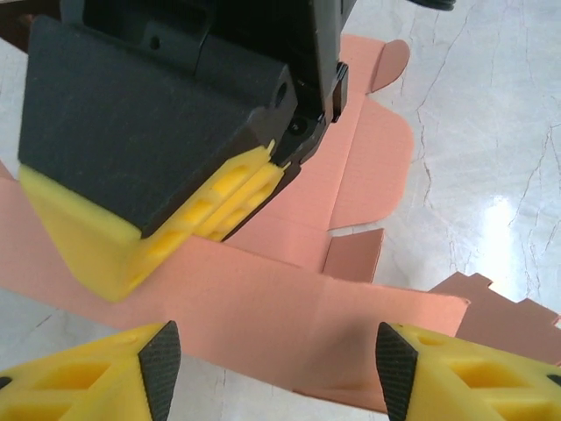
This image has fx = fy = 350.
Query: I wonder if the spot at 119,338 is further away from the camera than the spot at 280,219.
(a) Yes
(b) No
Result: b
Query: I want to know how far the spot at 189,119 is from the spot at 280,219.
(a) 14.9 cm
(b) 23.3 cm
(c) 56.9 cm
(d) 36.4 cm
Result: a
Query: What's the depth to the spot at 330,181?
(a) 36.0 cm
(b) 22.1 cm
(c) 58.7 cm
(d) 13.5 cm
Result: b
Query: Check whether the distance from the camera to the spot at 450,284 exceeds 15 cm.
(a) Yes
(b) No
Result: a
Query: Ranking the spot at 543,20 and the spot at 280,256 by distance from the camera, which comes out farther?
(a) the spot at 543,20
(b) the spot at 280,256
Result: a
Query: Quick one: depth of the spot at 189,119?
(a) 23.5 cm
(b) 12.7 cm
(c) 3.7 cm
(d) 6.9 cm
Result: d
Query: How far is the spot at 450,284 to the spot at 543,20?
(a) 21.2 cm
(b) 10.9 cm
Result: a
